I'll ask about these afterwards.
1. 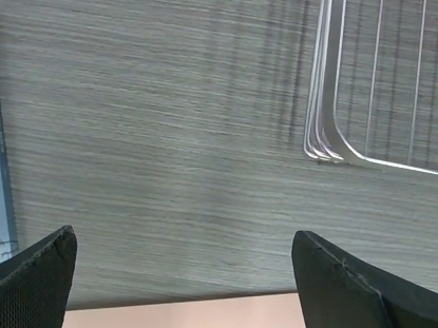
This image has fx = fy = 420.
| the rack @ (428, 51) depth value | 316 mm |
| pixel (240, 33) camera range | 306 mm |
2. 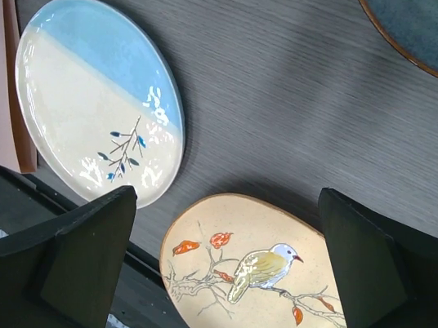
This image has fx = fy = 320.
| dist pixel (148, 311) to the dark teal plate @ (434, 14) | 419 mm |
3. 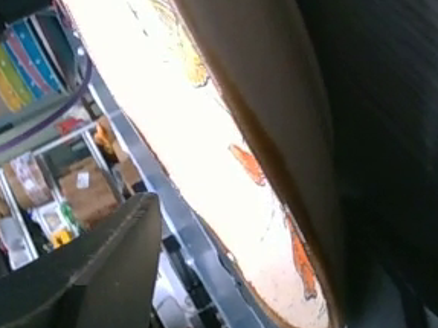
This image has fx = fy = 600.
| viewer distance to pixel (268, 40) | 99 mm |
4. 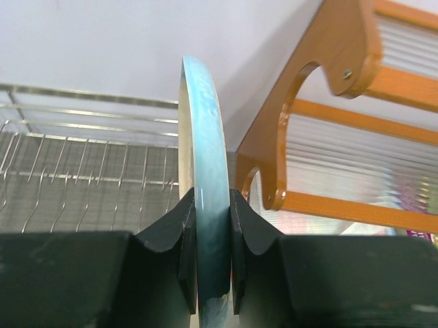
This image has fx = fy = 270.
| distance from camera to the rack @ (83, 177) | 393 mm |
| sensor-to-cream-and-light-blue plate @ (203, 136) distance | 104 mm |
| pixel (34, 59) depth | 286 mm |
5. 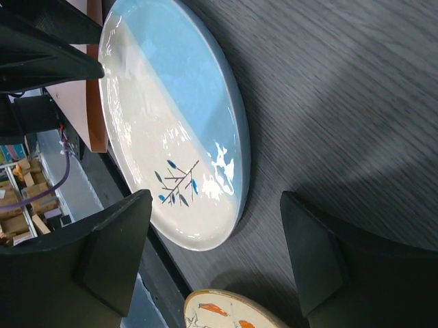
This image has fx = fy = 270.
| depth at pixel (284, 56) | 127 mm |
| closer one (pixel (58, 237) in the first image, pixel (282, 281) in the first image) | pixel (58, 237) in the first image |
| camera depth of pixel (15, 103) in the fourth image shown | 348 mm |
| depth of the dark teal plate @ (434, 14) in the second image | 171 mm |
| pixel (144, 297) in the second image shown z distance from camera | 407 mm |
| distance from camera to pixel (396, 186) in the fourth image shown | 444 mm |
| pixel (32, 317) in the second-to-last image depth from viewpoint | 28 mm |
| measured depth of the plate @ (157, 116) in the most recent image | 219 mm |
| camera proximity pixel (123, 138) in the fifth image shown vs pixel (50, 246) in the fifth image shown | pixel (50, 246) in the fifth image shown |
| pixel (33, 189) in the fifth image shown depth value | 3512 mm |
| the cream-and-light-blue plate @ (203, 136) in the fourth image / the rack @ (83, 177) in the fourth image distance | 350 mm |
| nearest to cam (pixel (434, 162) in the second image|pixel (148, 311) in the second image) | pixel (434, 162) in the second image |
